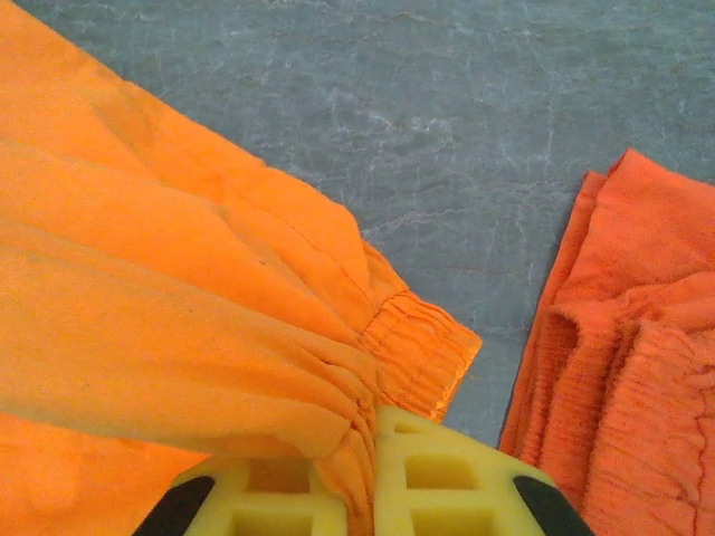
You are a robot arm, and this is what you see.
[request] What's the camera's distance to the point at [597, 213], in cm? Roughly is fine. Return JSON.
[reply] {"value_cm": 23}
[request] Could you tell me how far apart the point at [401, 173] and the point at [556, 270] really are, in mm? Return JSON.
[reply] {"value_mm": 103}
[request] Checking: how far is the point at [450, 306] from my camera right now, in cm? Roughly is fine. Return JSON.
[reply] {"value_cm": 24}
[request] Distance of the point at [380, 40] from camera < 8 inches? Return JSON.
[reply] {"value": false}
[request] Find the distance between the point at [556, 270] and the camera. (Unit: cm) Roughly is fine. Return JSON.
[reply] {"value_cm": 24}
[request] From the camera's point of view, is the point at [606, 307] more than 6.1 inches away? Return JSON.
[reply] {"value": true}
